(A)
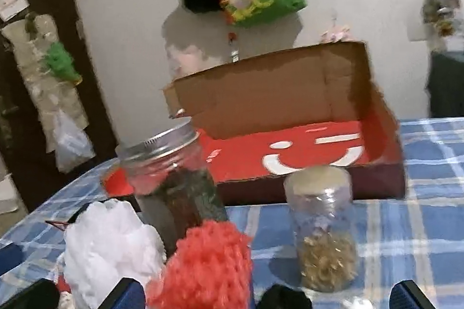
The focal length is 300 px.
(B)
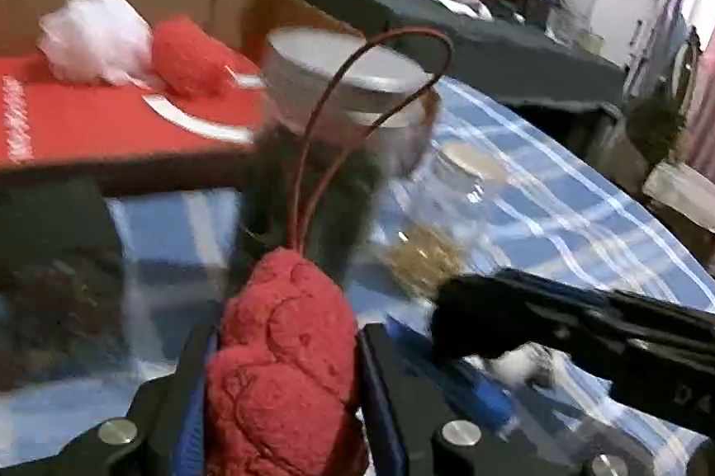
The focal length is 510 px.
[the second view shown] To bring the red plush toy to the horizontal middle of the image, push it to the right.
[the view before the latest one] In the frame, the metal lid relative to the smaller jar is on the left.
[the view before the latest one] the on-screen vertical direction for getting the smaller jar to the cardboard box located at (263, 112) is up
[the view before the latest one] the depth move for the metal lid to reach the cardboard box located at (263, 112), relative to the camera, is farther
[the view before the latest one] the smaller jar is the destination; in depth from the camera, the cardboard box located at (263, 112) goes closer
